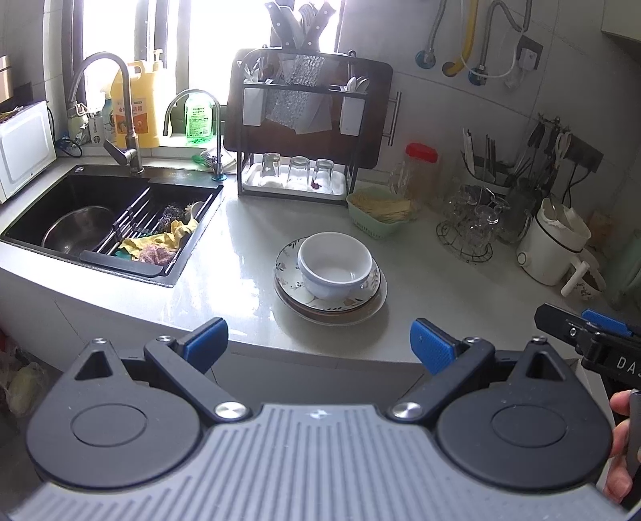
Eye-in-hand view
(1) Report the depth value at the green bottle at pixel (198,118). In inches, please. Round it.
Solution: 32 inches.
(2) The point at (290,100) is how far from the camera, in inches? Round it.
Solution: Depth: 24 inches.
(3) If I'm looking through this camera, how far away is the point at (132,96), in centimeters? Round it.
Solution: Roughly 71 centimeters.
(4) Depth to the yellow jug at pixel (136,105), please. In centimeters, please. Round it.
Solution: Depth: 73 centimeters.
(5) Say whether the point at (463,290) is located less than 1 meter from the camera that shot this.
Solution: yes
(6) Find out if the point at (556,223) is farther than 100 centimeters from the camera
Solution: no
